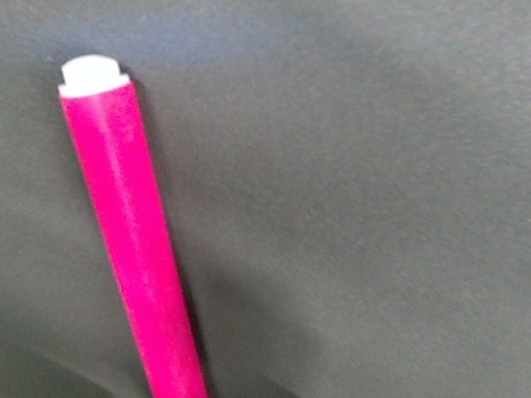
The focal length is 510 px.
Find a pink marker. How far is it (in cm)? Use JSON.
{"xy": [99, 102], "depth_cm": 10.6}
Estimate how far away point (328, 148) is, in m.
0.118
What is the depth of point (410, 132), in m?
0.116
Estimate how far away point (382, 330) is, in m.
0.142
